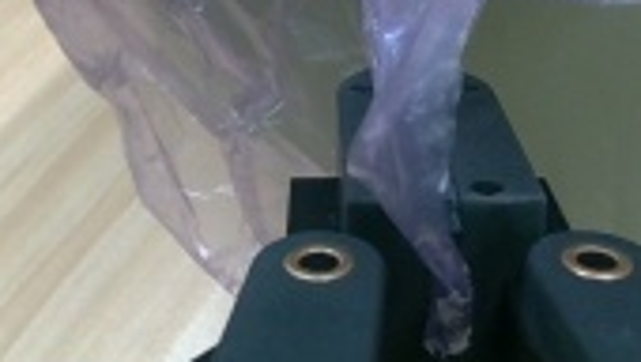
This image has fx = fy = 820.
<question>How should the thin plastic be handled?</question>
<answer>Grip it firmly by a bunched fold and move slowly so it doesn't tear or snag.</answer>
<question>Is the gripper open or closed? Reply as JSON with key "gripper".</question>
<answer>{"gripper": "open"}</answer>
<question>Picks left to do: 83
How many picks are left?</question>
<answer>There are 83 picks left to do.</answer>
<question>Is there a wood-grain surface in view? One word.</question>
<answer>Yes</answer>
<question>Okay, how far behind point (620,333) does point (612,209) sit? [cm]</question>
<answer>11.5</answer>
